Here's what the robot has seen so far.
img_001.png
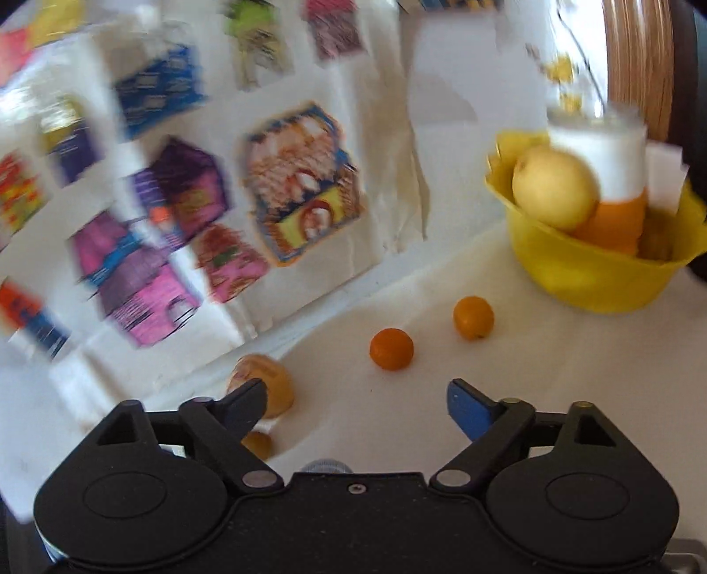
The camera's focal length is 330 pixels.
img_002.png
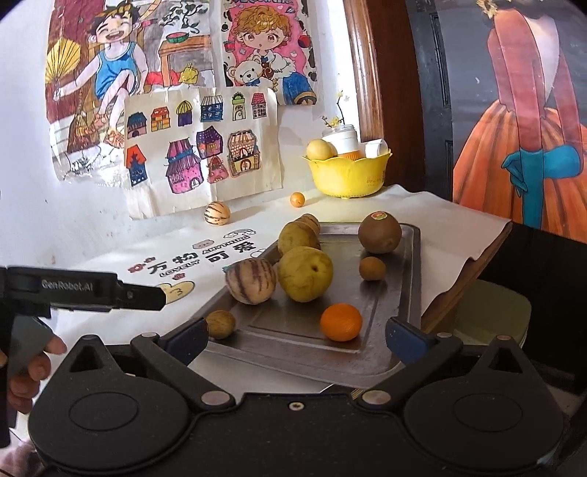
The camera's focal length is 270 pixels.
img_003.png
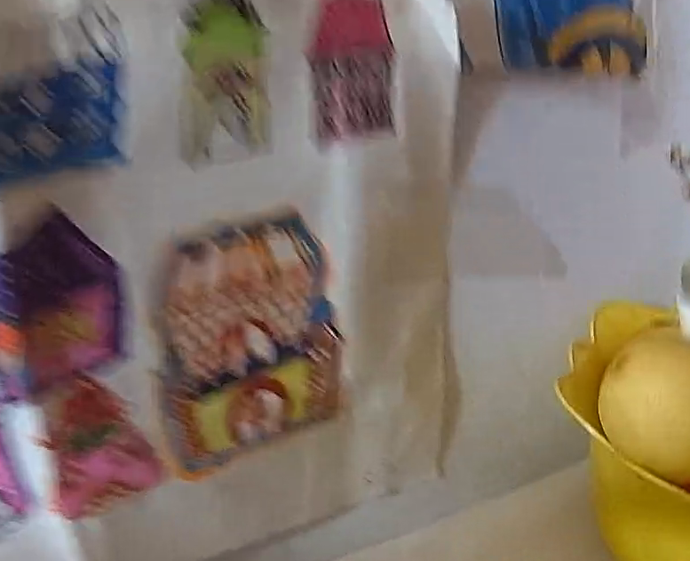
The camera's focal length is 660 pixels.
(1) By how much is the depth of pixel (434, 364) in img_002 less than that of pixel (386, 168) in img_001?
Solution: 17.3 cm
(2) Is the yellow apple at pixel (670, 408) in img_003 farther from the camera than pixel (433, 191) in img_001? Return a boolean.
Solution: False
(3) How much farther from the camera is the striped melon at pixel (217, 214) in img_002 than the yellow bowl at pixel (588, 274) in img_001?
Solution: 33.3 cm
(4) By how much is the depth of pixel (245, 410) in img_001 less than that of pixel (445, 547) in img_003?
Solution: 21.4 cm
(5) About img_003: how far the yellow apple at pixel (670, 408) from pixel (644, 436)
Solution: 1.5 cm
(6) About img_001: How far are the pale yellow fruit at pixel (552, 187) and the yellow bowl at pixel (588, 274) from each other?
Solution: 7.0 cm
